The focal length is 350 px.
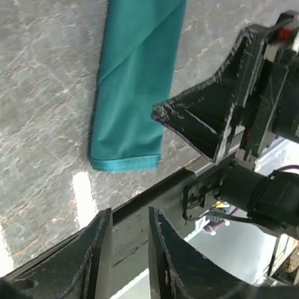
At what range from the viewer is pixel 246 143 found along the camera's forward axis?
0.262 meters

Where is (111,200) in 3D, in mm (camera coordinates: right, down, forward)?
(-43, 58, 394)

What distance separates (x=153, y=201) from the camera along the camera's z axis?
0.456 metres

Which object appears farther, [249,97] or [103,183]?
[103,183]

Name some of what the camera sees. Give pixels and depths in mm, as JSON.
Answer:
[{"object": "napkin", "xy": [137, 72], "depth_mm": 338}]

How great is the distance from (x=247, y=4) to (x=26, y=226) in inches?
14.77

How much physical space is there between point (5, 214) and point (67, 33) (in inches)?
6.28

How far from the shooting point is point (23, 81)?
0.267 metres

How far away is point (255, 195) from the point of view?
518 mm

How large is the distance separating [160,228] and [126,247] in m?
0.339

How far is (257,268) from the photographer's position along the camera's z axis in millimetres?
953

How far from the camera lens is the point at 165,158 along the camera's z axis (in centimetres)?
44.6

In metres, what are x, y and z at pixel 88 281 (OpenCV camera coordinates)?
(-0.016, 0.034, 0.088)

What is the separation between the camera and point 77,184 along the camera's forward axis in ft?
1.133

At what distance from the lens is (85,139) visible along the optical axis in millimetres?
333

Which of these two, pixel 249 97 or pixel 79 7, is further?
pixel 79 7

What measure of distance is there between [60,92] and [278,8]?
1.252 feet

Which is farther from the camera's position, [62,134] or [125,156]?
[125,156]
